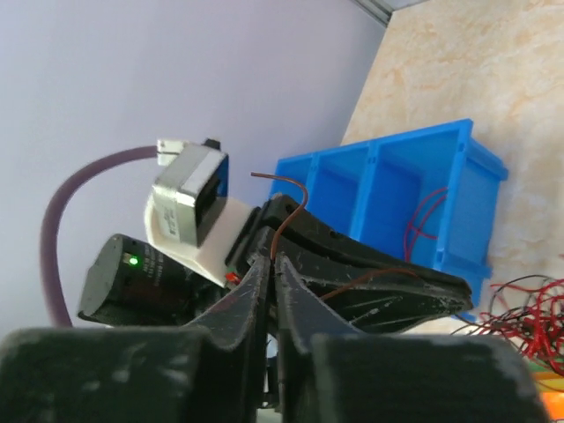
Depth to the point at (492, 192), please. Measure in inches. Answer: 18.2 inches
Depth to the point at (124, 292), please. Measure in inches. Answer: 8.4 inches
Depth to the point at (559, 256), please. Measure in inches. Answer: 15.5 inches
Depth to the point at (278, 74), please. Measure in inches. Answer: 29.6 inches
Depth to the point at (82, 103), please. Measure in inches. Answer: 24.1 inches
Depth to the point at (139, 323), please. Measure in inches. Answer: 9.0 inches
